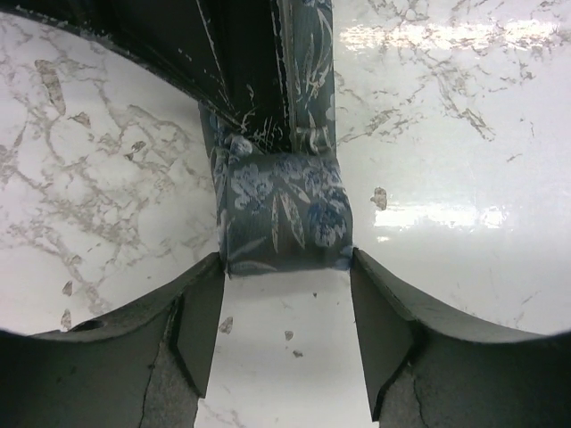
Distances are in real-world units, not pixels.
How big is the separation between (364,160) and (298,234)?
61 millimetres

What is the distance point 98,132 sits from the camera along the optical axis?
0.17 meters

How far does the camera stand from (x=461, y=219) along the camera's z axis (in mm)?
167

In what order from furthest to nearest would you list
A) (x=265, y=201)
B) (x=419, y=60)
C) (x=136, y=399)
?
1. (x=419, y=60)
2. (x=265, y=201)
3. (x=136, y=399)

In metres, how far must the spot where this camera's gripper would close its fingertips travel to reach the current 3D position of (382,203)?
0.06

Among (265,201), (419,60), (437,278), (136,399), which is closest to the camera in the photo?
(136,399)

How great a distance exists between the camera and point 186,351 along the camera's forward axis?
3.63 inches

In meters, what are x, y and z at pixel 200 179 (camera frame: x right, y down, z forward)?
(-0.045, -0.018, 0.173)

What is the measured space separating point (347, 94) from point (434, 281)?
101 millimetres

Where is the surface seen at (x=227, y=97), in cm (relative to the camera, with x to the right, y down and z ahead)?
(-2.4, -4.4, 13.1)

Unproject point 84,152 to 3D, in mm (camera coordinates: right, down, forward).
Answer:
(-104, -32, 175)

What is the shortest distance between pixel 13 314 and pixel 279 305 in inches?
6.05

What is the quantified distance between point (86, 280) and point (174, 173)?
8.0cm

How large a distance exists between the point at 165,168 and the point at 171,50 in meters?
0.07

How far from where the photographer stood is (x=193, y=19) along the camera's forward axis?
0.357ft

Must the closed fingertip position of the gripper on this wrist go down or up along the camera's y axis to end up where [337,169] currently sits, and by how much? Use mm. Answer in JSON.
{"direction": "up", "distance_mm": 36}

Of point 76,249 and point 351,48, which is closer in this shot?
point 351,48

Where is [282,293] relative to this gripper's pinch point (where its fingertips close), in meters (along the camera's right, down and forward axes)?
(-0.003, 0.022, 0.033)

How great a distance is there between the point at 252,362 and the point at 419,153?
0.14 metres

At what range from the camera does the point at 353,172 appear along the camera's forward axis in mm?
166

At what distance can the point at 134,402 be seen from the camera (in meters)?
0.07

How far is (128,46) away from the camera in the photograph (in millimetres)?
114

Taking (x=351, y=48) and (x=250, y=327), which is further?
(x=250, y=327)

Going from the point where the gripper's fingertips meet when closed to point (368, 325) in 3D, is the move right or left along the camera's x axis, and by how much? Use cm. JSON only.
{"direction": "right", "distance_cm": 2.8}

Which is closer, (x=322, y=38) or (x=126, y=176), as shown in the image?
(x=322, y=38)

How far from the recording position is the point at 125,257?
0.18 metres

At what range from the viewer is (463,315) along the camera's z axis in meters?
0.08
